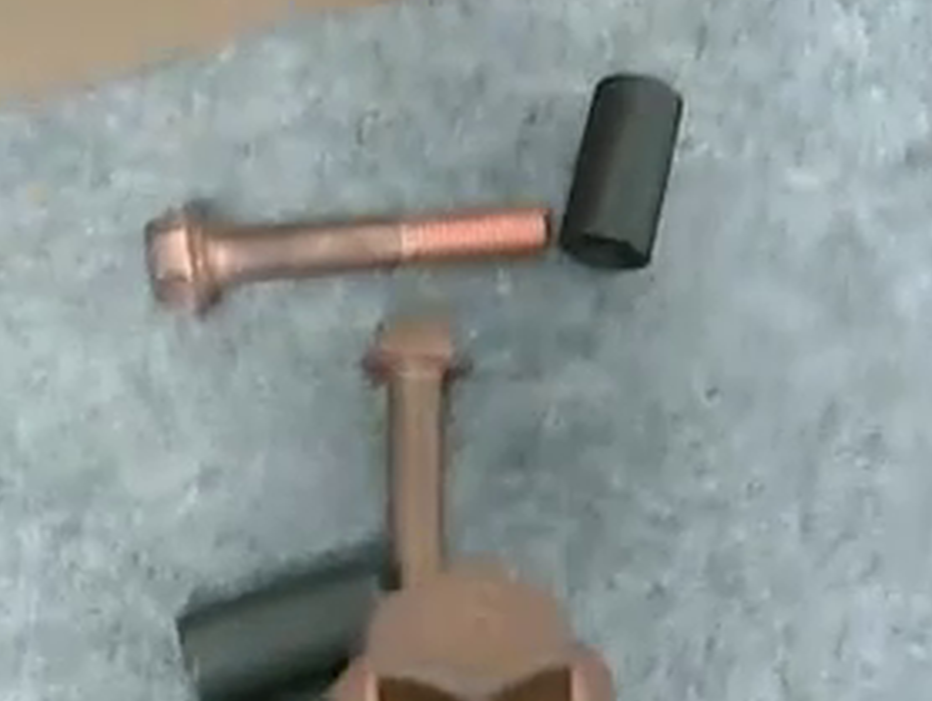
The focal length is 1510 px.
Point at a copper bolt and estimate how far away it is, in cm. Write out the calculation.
Pixel: (202, 256)
Endpoints: (148, 266), (491, 207)
Apparent size = sqrt((491 - 148)^2 + (266 - 207)^2) = 348 px
Physical size ≈ 6.5 cm
Distance from the camera = focal length * physical size / apparent size = 1510 * 6.5 / 348 = 28.2 cm
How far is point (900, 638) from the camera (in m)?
0.299
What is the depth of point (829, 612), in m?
0.296
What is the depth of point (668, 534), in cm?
29.2
